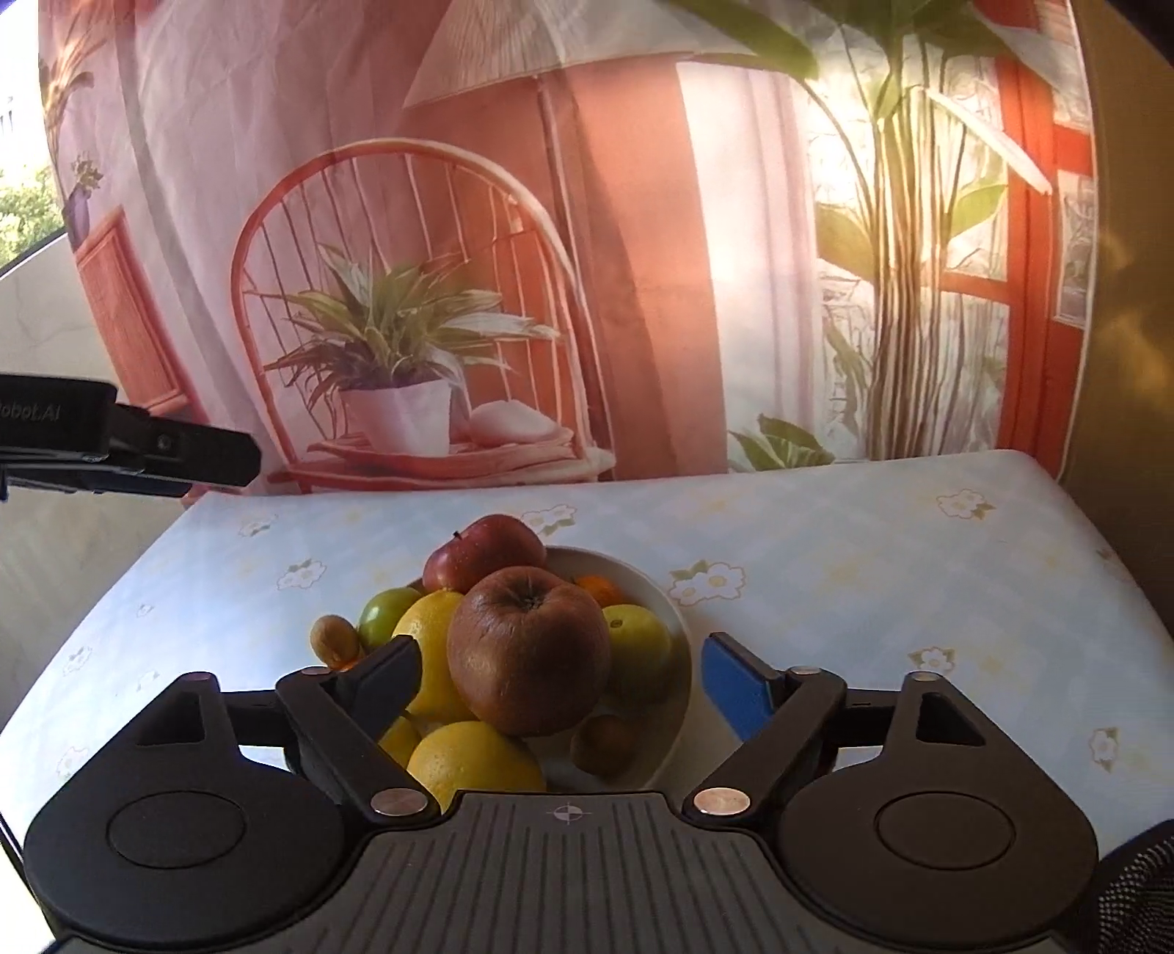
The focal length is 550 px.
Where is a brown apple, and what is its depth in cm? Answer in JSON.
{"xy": [529, 650], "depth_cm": 18.4}
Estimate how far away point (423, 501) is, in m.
0.460
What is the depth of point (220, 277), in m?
0.490
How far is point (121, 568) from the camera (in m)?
0.844
